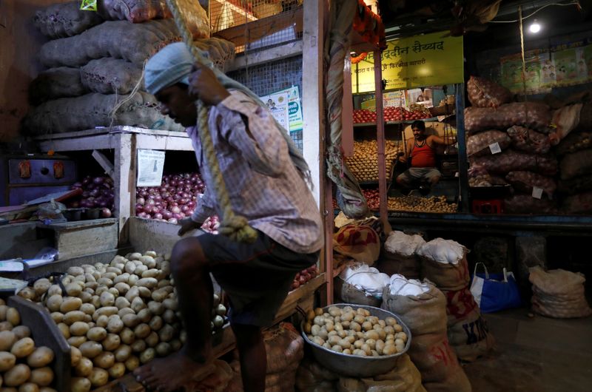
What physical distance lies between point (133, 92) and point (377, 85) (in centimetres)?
319

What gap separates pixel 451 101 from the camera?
291 inches

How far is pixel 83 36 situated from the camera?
14.1 ft

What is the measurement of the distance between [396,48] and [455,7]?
3.82 ft

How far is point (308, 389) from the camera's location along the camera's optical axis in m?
2.85

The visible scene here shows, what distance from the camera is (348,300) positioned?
3.57m

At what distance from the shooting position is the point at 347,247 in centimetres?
425

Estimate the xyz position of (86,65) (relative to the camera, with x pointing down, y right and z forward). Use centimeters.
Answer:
(-151, -241, 415)

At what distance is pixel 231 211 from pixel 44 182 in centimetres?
352

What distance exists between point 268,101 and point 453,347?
3.20 m

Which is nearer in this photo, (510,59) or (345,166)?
(345,166)

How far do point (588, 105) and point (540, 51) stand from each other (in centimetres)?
166

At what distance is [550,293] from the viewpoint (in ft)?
15.3

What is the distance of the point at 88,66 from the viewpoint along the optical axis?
4.09 metres

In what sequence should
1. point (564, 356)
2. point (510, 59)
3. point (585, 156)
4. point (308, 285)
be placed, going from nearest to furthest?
point (308, 285)
point (564, 356)
point (585, 156)
point (510, 59)

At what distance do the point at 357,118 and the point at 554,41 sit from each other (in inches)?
158

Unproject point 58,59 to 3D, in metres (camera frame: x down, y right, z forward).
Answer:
(-1.69, -2.95, 4.46)

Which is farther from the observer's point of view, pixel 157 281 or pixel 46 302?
pixel 157 281

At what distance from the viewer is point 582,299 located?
15.5 feet

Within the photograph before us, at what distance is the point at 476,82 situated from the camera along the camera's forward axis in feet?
21.9

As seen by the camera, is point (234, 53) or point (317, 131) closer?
point (317, 131)

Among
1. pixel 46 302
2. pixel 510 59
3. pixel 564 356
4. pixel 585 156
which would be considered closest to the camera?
pixel 46 302

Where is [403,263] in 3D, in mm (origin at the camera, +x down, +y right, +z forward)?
(806, 1282, 4289)
